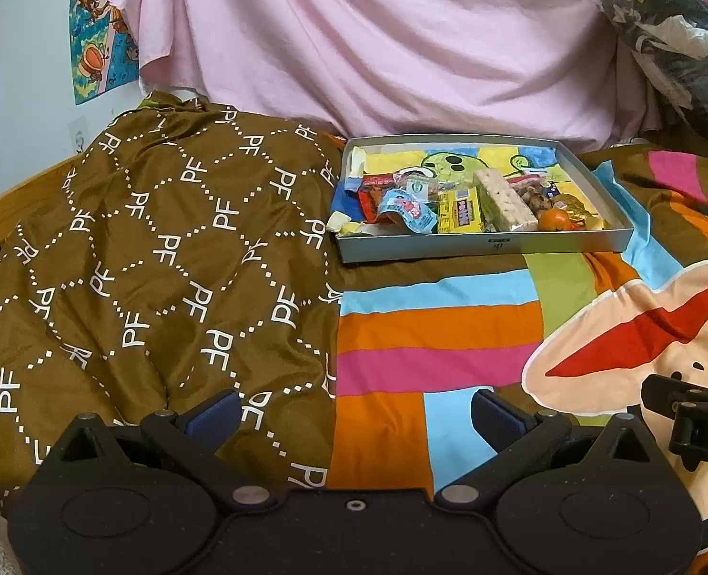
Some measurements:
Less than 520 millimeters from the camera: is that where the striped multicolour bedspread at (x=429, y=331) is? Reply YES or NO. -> YES
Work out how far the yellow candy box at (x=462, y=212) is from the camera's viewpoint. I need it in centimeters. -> It's about 37.2 centimeters away.
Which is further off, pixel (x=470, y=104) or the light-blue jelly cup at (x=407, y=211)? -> Pixel (x=470, y=104) is more distant.
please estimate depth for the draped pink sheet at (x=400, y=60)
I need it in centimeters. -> The draped pink sheet at (x=400, y=60) sits about 47.0 centimeters away.
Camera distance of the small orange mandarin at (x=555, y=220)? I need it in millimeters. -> Around 324 millimeters.
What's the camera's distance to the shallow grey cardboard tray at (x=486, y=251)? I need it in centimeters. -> About 35.0 centimeters.
